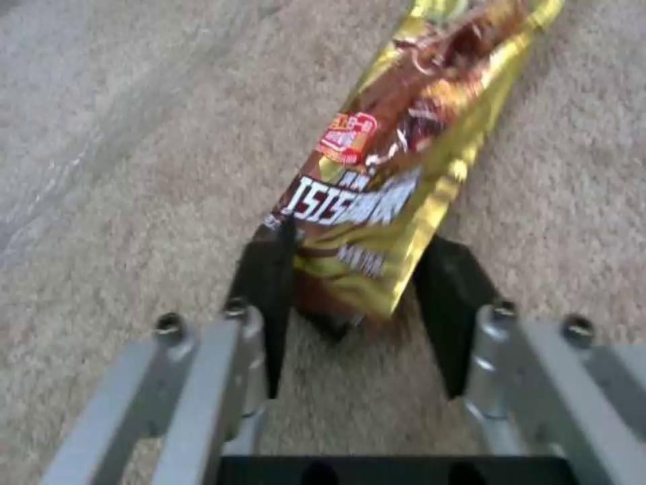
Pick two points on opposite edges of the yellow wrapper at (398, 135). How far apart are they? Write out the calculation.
Actual span ≈ 5.1 cm
Edge pixels: (345, 105), (468, 174)
Span in the image = sqrt((468 - 345)^2 + (174 - 105)^2) = 141 px
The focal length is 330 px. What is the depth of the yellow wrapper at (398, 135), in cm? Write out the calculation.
Distance = focal length * actual span / span in the image = 330 * 5.1 / 141 = 11.9 cm
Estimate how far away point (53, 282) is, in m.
0.151
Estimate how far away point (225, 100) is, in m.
0.180
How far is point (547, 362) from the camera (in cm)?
6.3
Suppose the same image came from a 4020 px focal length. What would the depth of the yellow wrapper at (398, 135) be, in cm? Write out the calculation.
Distance = focal length * actual span / span in the image = 4020 * 5.1 / 141 = 145.4 cm
